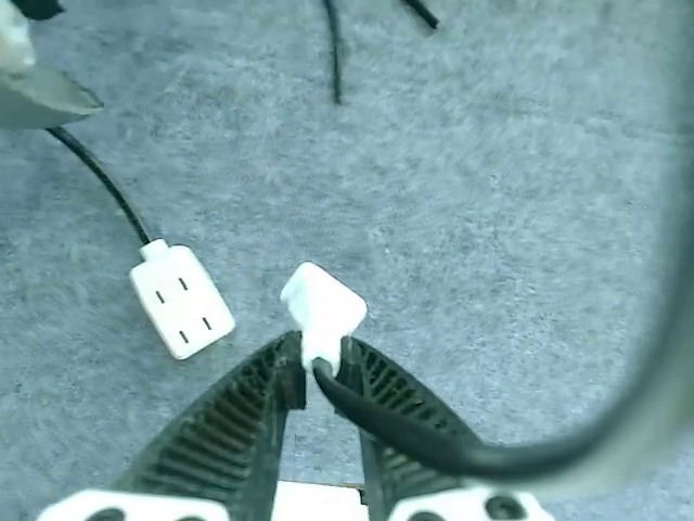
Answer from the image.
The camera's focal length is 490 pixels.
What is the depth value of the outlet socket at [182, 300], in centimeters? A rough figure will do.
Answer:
23
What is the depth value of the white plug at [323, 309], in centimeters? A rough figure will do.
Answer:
14
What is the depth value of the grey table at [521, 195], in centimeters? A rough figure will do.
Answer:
25
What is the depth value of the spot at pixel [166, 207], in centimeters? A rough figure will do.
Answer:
25
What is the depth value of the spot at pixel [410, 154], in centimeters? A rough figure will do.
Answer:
25
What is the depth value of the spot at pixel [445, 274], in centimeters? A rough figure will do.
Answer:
25
